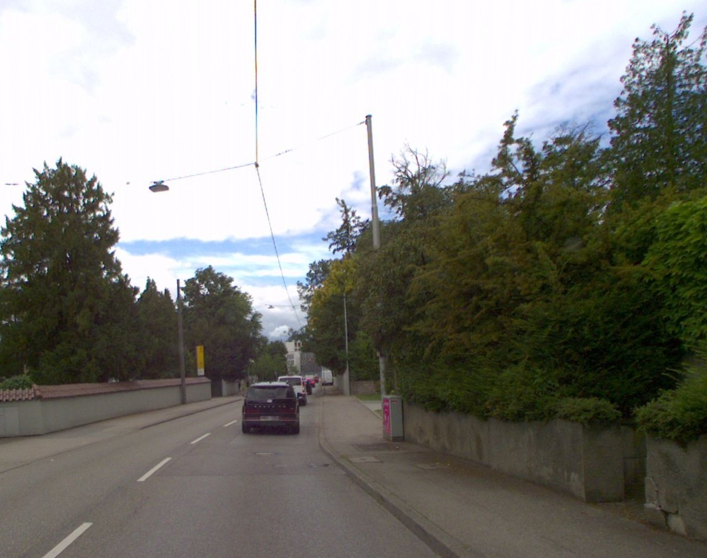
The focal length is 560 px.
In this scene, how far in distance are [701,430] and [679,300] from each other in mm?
2667

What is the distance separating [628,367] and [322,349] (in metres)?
41.6

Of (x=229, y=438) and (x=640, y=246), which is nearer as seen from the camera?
(x=640, y=246)

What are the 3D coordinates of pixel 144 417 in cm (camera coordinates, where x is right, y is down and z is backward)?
(-1063, 678, -2648)

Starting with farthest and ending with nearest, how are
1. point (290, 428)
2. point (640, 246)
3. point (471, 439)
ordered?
point (290, 428)
point (471, 439)
point (640, 246)

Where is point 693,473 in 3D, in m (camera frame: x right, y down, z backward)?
(2.76, 1.63, -5.12)

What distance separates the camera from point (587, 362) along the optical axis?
7.80 metres

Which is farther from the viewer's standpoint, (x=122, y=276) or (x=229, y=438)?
(x=122, y=276)

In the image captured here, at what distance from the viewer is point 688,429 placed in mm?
5124

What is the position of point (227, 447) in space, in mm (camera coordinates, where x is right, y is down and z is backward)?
(-3233, 4213, -13623)

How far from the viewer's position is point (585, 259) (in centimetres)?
801

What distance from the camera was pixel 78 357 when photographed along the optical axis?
82.8 feet

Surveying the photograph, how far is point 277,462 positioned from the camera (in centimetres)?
1106

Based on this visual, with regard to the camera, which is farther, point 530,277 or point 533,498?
point 530,277

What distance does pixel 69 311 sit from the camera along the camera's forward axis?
1031 inches

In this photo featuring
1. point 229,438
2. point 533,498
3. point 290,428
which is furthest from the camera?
point 290,428

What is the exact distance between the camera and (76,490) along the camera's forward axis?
25.5ft

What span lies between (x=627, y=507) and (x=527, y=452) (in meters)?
1.63

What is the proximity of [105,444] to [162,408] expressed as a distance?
1966cm

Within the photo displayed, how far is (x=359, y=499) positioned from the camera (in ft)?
24.1

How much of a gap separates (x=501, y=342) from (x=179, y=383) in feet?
114

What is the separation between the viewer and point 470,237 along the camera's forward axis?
925 centimetres

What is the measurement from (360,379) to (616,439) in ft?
132
